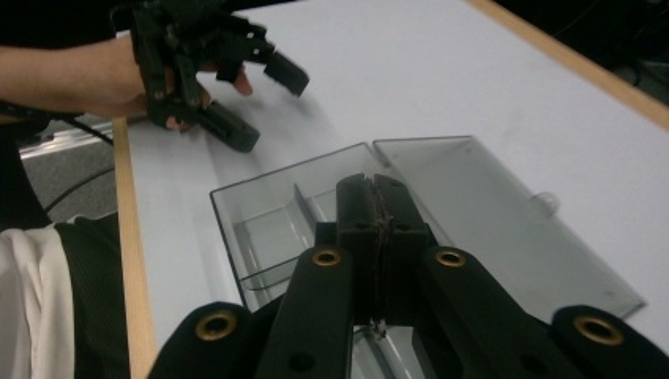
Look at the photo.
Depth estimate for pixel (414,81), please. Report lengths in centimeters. 39.6 centimeters
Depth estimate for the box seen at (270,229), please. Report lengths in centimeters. 26.6 centimeters
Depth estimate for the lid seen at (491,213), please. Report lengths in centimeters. 28.0 centimeters
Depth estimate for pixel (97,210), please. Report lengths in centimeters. 109.8 centimeters
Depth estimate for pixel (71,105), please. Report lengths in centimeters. 30.6 centimeters
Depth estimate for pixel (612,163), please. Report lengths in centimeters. 31.8 centimeters
